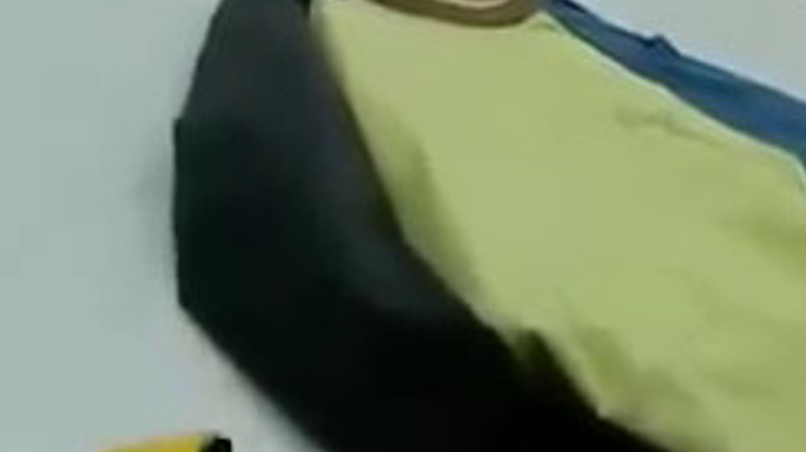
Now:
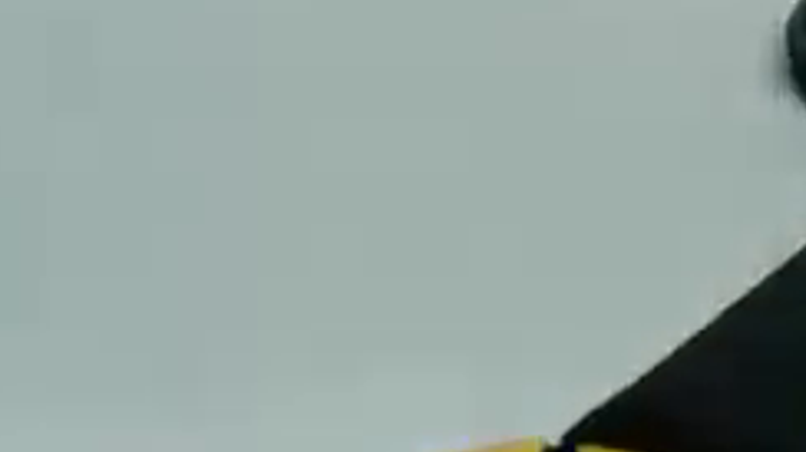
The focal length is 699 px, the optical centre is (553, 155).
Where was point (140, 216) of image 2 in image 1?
out of view
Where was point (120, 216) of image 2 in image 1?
out of view
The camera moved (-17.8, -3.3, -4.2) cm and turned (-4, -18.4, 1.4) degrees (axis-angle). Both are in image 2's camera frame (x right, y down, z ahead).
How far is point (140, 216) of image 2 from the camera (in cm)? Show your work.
Same point in image 1: out of view, so can't triangulate
Estimated depth ≈ 21.1 cm
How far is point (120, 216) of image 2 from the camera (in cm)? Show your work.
Same point in image 1: out of view, so can't triangulate
Estimated depth ≈ 20.9 cm
